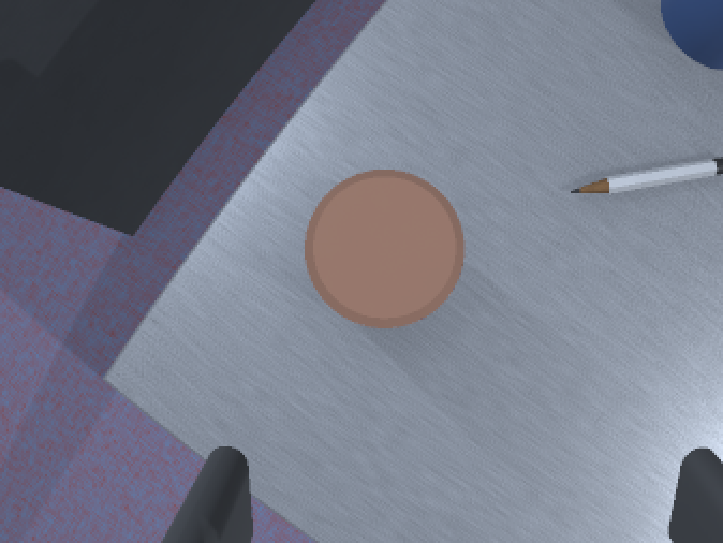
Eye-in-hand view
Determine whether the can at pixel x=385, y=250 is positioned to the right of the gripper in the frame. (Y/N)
N

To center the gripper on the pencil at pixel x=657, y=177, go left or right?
right

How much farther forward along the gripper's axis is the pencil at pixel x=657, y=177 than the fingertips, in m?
0.298 meters

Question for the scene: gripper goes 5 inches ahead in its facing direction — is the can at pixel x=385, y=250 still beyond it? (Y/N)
Y

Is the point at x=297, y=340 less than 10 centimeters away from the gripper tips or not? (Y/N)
N

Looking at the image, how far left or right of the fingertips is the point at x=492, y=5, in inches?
right by 1.7 inches

